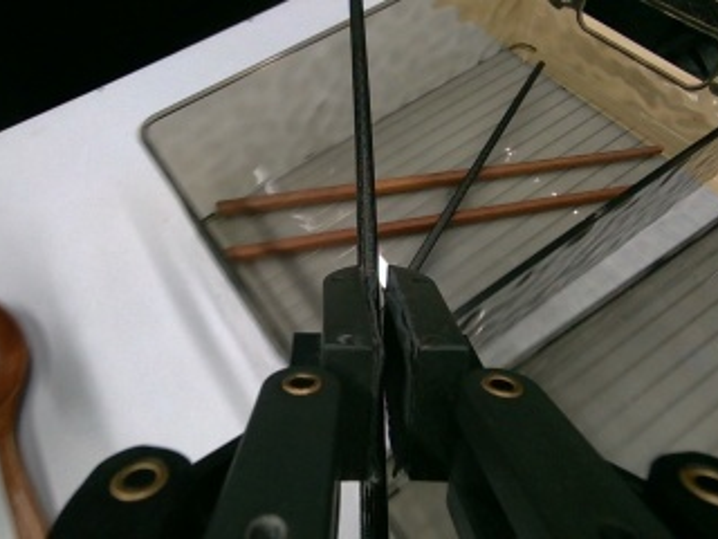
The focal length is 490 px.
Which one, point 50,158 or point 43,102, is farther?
point 43,102

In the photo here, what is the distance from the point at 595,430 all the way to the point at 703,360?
6.1 cm

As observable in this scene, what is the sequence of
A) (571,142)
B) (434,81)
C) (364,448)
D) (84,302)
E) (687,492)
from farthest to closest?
(434,81)
(571,142)
(84,302)
(364,448)
(687,492)

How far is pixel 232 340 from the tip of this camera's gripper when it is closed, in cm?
14.5

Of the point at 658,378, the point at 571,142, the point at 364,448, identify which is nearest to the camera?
the point at 364,448

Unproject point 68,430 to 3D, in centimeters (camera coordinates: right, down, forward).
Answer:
(-13.7, 7.6, 22.0)

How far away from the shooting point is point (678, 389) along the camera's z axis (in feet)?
0.722

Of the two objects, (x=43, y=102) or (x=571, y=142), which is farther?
(x=43, y=102)

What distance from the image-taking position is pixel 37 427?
0.221m

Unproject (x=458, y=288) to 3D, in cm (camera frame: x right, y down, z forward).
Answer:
(4.9, 1.0, 24.8)

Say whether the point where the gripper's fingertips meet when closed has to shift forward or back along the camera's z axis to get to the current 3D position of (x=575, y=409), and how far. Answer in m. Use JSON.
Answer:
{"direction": "forward", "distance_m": 0.104}

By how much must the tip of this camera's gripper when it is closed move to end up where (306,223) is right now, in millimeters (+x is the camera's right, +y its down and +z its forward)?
(-31, -32, 159)

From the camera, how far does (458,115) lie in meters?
0.309

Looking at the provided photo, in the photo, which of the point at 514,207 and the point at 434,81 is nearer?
the point at 514,207

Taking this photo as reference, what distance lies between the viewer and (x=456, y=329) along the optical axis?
0.259 ft

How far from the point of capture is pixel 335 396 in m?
0.066

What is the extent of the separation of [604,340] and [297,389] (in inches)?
8.07

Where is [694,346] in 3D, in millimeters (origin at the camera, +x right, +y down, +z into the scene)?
(151, 35, 229)

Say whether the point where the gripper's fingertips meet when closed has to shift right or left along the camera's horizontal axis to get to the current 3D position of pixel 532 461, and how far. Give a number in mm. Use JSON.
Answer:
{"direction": "right", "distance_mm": 19}

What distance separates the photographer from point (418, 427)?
0.075 m

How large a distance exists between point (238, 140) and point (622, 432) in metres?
0.224

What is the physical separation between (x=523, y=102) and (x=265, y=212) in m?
0.176

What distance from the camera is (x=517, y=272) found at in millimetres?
165

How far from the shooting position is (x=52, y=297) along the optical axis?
256 mm

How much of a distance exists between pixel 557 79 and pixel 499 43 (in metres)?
0.047

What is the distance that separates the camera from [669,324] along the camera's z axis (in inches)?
9.25

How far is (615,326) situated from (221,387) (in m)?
0.187
